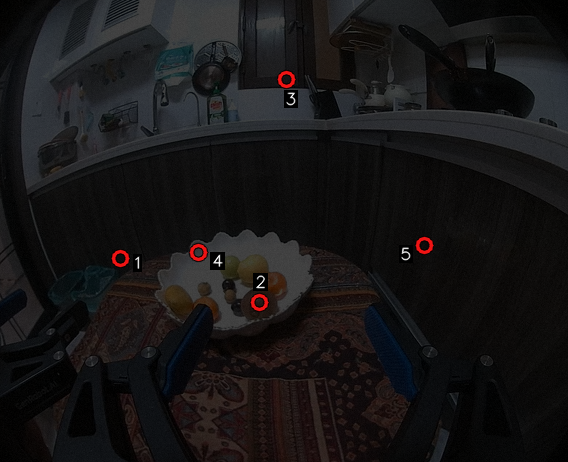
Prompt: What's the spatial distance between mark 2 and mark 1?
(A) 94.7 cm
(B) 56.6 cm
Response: A

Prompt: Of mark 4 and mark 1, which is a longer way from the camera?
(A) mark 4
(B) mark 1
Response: B

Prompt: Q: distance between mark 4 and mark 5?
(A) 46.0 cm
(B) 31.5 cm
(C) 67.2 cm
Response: A

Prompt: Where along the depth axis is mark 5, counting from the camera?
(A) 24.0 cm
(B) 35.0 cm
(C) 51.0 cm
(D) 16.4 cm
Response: B

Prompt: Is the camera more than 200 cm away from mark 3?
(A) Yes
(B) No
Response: B

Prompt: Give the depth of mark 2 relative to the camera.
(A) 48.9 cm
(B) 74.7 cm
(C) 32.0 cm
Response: C

